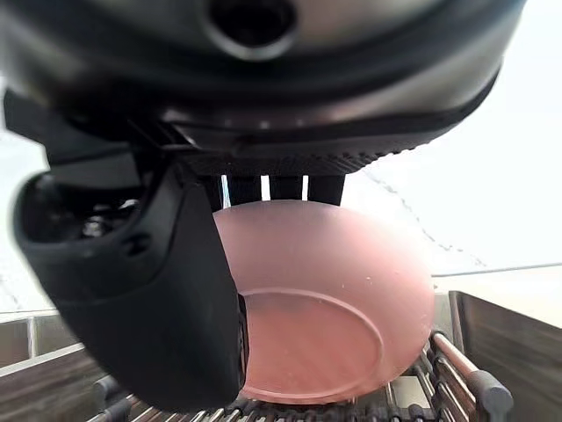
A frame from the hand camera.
[request] Depth to point [483, 104], please.
(A) 17.0 in
(B) 27.5 in
[reply] A
[request] Looking at this photo, what's the depth of point [293, 323]?
(A) 4.2 in
(B) 1.9 in
[reply] A
[request] Say whether point [233, 213] is located less than 5.3 in from the camera that shot this.
(A) Yes
(B) No
[reply] A
[request] I'm trying to tell which is farther from the camera, point [300, 178] or point [266, 72].
(A) point [300, 178]
(B) point [266, 72]
[reply] A
[request] Tell me the distance from the camera to point [232, 216].
(A) 4.2 in
(B) 2.8 in
[reply] A
[request] I'd like the distance from the camera to point [398, 281].
(A) 4.2 in
(B) 6.1 in
[reply] A
